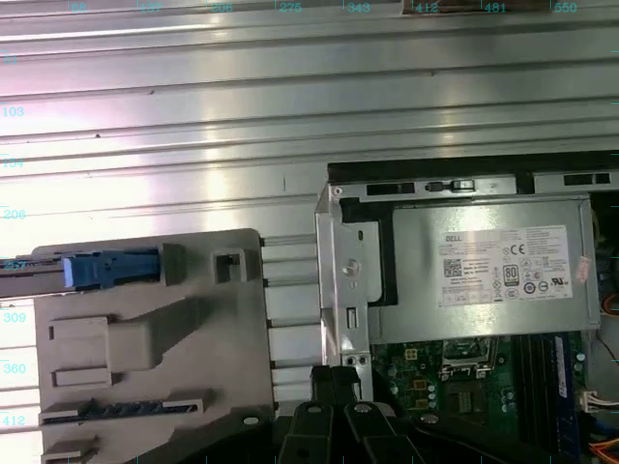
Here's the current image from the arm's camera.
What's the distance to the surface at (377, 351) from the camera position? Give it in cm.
Around 35.7 centimetres.
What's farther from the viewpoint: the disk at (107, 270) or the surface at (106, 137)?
It would be the surface at (106, 137).
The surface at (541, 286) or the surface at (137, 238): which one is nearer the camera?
Pretty sure it's the surface at (541, 286).
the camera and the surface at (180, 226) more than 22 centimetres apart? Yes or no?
Yes
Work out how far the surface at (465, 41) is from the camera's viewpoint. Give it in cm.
Approximately 39.2 centimetres.
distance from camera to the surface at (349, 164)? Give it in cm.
It's 20.8 centimetres away.
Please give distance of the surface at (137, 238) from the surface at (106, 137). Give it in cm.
About 10.6 centimetres apart.
